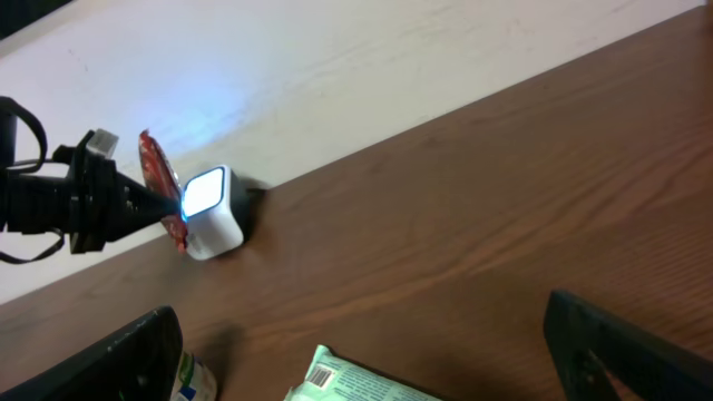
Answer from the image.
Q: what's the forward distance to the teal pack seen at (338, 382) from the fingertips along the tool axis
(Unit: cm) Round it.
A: About 10 cm.
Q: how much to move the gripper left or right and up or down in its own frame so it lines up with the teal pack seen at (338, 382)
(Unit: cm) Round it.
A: Left by 1 cm, then down by 15 cm.
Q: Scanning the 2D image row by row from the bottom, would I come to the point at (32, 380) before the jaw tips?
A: Yes.
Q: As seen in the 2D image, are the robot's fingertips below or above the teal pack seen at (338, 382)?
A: Above.
